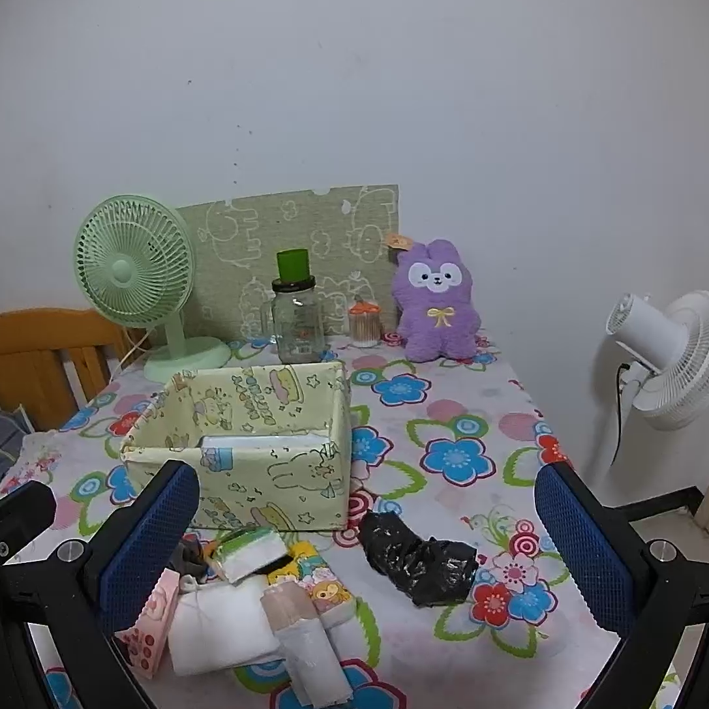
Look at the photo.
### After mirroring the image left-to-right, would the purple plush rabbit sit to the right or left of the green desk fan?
Left.

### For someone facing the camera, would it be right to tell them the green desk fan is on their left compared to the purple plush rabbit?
No.

